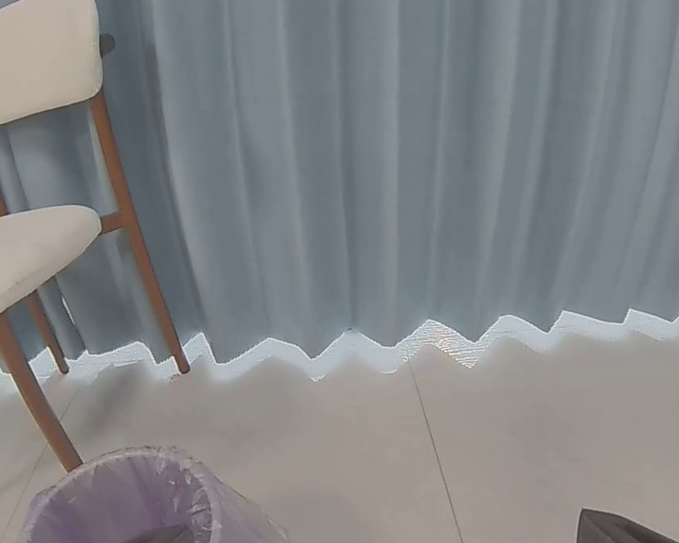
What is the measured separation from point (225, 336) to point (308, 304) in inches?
8.40

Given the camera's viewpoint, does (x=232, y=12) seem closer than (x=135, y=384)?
Yes

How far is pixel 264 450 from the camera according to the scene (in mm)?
724

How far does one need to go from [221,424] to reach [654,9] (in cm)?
121.1

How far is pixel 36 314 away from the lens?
0.880 meters

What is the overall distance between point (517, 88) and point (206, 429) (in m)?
0.886

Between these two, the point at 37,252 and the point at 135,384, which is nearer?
the point at 37,252

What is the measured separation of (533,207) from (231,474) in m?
0.820

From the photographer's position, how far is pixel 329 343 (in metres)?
0.957

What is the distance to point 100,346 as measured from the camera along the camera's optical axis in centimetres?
97.7

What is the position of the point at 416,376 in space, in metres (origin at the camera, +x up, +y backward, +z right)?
(-0.230, -0.883, 0.167)

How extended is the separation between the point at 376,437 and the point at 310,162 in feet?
1.713

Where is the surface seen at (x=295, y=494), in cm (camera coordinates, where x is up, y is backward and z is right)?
(-36.5, -63.2, -8.0)

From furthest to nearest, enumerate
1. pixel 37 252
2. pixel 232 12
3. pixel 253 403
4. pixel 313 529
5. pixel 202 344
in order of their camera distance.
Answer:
pixel 202 344 → pixel 253 403 → pixel 232 12 → pixel 313 529 → pixel 37 252

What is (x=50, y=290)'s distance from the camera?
0.885m

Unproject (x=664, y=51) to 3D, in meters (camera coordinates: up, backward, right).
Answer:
(0.483, -0.663, 0.649)

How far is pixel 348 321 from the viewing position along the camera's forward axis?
0.985 meters

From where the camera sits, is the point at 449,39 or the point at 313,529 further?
the point at 449,39

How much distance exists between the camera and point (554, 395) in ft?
2.576

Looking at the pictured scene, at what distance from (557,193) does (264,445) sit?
0.792 metres

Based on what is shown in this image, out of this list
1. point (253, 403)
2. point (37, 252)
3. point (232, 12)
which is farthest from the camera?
point (253, 403)

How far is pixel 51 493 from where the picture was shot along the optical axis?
38.0 cm

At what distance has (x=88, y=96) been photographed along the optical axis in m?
0.612
